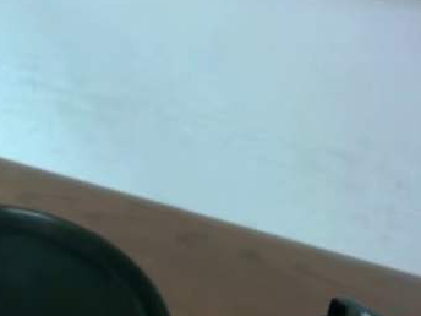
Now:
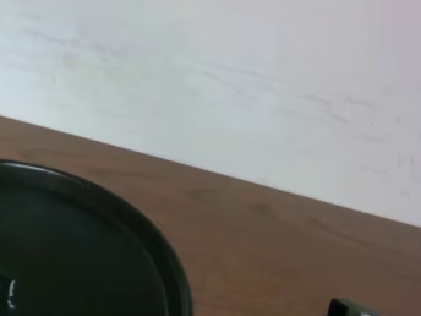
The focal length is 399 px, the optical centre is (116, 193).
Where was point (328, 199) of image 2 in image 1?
[313, 242]
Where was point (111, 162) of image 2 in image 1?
[105, 205]
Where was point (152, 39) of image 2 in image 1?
[144, 91]
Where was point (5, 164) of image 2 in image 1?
[2, 209]
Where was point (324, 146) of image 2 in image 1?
[308, 192]
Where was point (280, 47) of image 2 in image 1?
[264, 100]
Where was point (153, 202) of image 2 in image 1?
[144, 247]
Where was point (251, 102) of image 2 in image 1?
[238, 150]
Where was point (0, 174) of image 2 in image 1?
out of view
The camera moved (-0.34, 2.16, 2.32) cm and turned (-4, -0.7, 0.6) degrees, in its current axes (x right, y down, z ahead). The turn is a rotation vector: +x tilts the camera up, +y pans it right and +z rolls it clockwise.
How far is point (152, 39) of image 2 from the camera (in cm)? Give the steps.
In image 1: (144, 91)
Lens distortion: small
With the camera's turn undone = (144, 91) rotated by (4, 0.7, -0.6) degrees = (148, 60)
Parallax in y = 60 − 39 = 21 px
Pixels from centre = 60 − 193 = -133 px
Depth = (focal length × move down − pixels from centre × move ahead) ÷ parallax = (399 × 2.16 − (-133) × 2.32) ÷ 21 = (861.84 − (-308.56)) ÷ 21 = 1170.4 ÷ 21 = 55.7 cm
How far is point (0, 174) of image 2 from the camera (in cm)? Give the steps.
In image 1: out of view, so can't triangulate
Depth by eye ≈ 46.1 cm
